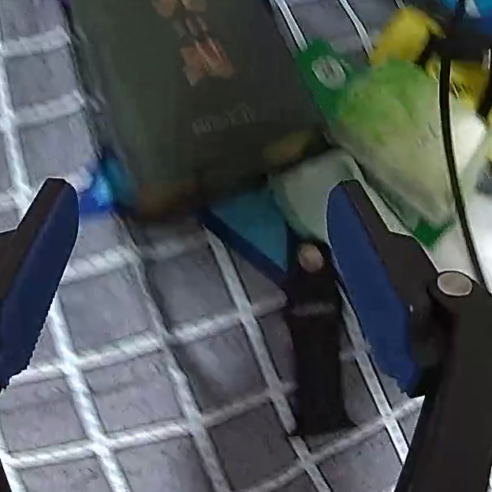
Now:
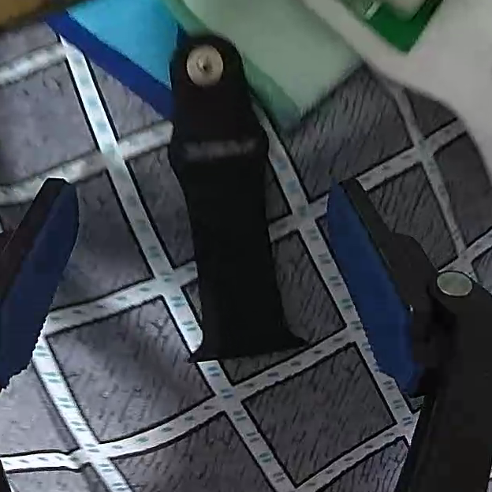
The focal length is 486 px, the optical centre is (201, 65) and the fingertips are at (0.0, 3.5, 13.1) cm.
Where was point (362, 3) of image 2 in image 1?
[407, 217]
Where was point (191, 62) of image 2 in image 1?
[301, 255]
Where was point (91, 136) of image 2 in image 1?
[230, 299]
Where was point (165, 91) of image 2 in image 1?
[282, 273]
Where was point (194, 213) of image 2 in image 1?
[296, 349]
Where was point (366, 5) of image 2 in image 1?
[410, 219]
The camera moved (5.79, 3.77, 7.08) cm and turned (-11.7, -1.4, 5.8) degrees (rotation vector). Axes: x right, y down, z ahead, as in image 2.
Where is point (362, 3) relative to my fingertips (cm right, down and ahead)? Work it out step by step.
Same point in image 1: (407, 217)
Lens distortion: too large to triangulate
Depth ≈ 13.9 cm
Right of the camera ≈ 4.8 cm
Down from the camera ≈ -1.8 cm
Offset = (right, down, depth) − fingertips = (4.8, -1.8, 13.9) − (0.0, 3.5, 13.1) = (4.8, -5.3, 0.8) cm
Between the fingers? no
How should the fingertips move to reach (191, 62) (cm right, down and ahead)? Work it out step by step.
Same point in image 1: (301, 255)
Lens distortion: too large to triangulate
Depth ≈ 13.9 cm
Right of the camera = (x − centre x) × depth / focal length = (191 − 201) × 13.9 / 486 = -0.3 cm
Down from the camera = (y − centre y) × depth / focal length = (62 − 65) × 13.9 / 486 = -0.1 cm
Offset = (right, down, depth) − fingertips = (-0.3, -0.1, 13.9) − (0.0, 3.5, 13.1) = (-0.3, -3.6, 0.8) cm
Between the fingers? no
